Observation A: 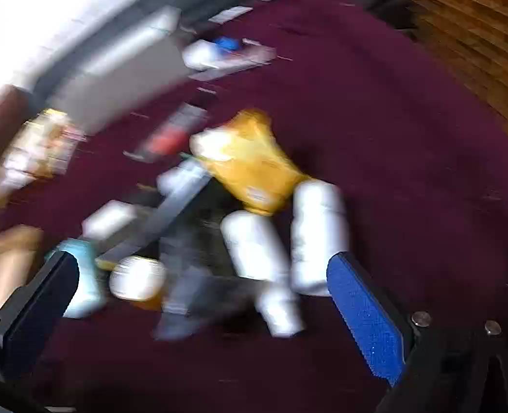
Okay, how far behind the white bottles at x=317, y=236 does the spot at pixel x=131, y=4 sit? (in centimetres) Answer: about 96 cm
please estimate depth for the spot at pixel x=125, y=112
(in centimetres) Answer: about 49 cm
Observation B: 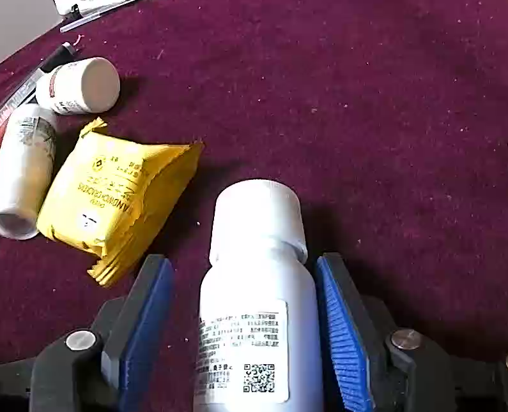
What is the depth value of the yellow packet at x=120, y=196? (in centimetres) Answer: about 14 cm
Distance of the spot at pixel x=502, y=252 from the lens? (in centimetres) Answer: about 11 cm
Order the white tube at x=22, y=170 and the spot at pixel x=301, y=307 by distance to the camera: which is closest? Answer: the spot at pixel x=301, y=307
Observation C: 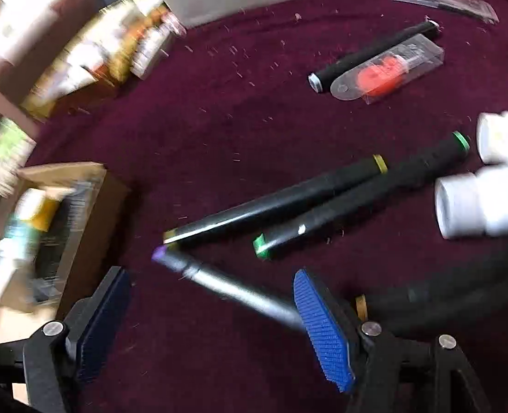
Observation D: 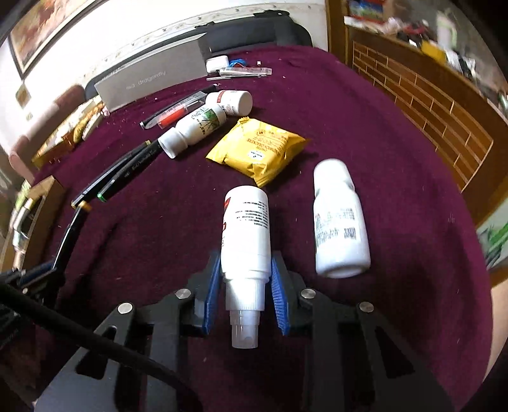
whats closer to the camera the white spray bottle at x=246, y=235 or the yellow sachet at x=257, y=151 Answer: the white spray bottle
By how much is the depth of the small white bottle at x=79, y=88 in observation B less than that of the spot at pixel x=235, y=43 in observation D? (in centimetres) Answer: 79 cm
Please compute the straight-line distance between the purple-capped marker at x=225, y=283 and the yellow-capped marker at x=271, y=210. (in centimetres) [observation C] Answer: about 5 cm
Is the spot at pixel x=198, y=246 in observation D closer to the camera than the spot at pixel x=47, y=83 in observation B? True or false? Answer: true
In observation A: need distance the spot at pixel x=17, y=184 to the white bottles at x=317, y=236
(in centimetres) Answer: about 59 cm
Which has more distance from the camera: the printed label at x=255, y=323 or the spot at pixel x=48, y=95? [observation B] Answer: the spot at pixel x=48, y=95
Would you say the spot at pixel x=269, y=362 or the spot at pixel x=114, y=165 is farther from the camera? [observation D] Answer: the spot at pixel x=114, y=165
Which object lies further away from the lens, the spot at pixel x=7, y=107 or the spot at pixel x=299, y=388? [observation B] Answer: the spot at pixel x=7, y=107
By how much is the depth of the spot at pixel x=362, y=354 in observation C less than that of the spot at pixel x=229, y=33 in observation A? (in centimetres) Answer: 44 cm
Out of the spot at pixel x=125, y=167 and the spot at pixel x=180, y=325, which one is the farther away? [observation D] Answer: the spot at pixel x=125, y=167
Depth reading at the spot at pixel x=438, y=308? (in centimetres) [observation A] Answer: about 16 cm
